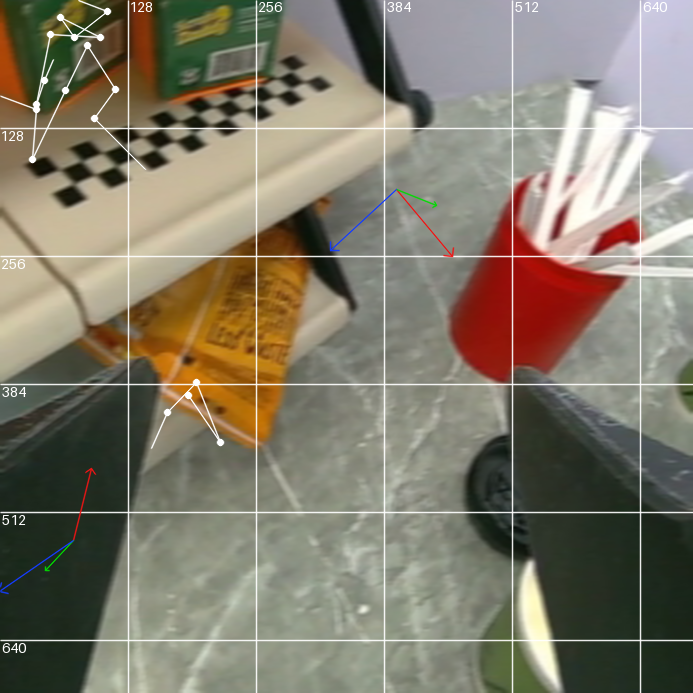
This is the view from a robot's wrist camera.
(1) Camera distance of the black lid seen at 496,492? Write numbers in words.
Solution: Twenty-one inches
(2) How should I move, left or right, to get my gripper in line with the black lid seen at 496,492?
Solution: Right
